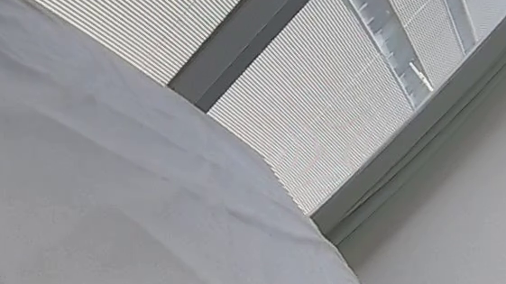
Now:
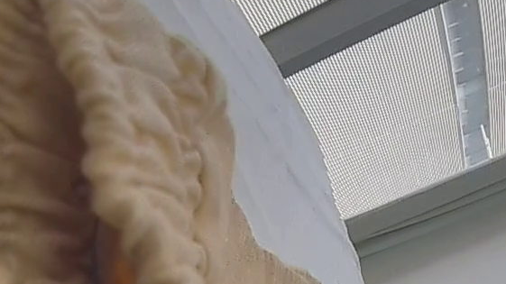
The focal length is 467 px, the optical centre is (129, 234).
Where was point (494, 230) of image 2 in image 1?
[454, 164]
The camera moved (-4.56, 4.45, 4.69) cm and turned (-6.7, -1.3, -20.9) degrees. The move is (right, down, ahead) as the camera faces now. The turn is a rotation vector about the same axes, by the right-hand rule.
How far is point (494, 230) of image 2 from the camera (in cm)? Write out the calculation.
In image 1: (454, 164)
Lens distortion: too large to triangulate
Depth ≈ 169.9 cm
